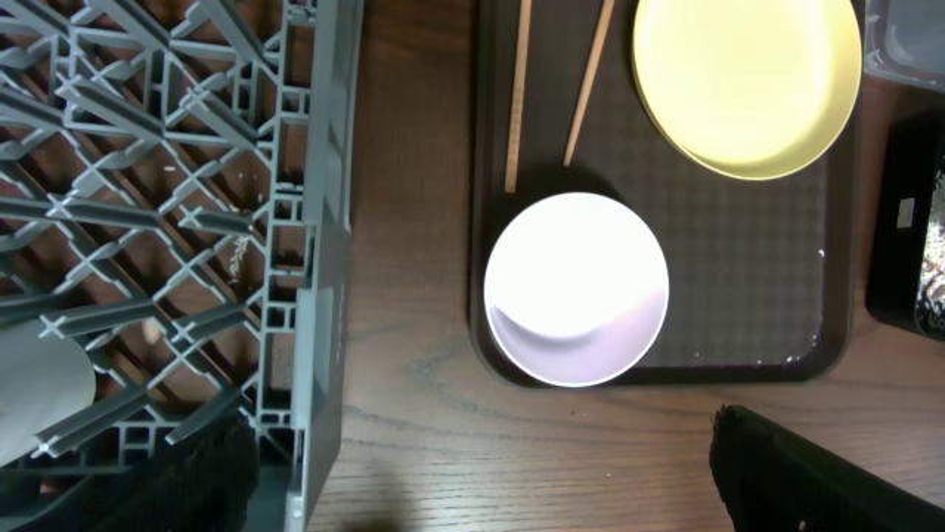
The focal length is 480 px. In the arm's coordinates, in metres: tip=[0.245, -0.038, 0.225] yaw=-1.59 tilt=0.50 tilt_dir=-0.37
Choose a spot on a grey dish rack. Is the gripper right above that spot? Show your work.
Grey dish rack: pixel (133, 82)
Spot straight below the gripper: (410, 318)
Error right in the image: about -0.167 m
Error up in the image: about 0.143 m
Image right, in the arm's axes = (cos(yaw), sin(yaw)) = (cos(-1.59), sin(-1.59)) = (-0.019, -1.000)
Image up, in the arm's axes = (-sin(yaw), cos(yaw)) = (1.000, -0.019)
Move = error right * image right + error up * image up = -0.167 * (-0.019, -1.000) + 0.143 * (1.000, -0.019) = (0.146, 0.164) m
New position = tip + move = (0.245, -0.038) + (0.146, 0.164) = (0.391, 0.126) m
Distance to move = sqrt(0.146^2 + 0.164^2) = 0.220 m
Lined up (within 0.02 m)? 0.220 >= 0.02, so no
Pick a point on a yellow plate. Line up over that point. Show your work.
Yellow plate: pixel (746, 64)
Spot straight below the gripper: (410, 318)
Error right in the image: about 0.247 m
Error up in the image: about 0.193 m
Image right, in the arm's axes = (cos(yaw), sin(yaw)) = (cos(-1.59), sin(-1.59)) = (-0.019, -1.000)
Image up, in the arm's axes = (-sin(yaw), cos(yaw)) = (1.000, -0.019)
Move = error right * image right + error up * image up = 0.247 * (-0.019, -1.000) + 0.193 * (1.000, -0.019) = (0.188, -0.251) m
New position = tip + move = (0.245, -0.038) + (0.188, -0.251) = (0.433, -0.289) m
Distance to move = sqrt(0.188^2 + (-0.251)^2) = 0.314 m
Already lined up (within 0.02 m)? 0.314 >= 0.02, so no
